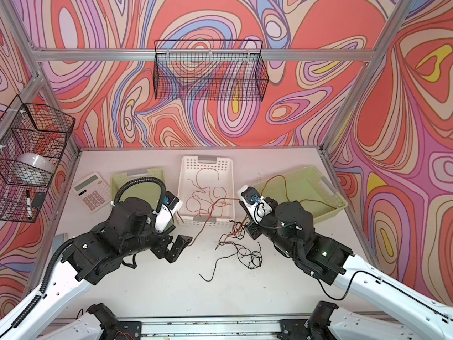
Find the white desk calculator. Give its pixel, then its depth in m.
(93, 190), 1.051 m
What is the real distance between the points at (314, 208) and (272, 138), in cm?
39.1
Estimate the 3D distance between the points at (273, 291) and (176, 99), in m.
0.81
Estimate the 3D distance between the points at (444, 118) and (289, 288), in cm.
64.0
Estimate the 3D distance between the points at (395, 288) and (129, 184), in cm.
50.8
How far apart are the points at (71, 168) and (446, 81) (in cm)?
135.0
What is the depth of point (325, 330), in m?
0.63
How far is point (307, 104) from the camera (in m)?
1.13
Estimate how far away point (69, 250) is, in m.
0.47
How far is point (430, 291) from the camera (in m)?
0.73
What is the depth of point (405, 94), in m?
0.82
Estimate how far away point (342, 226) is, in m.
0.98
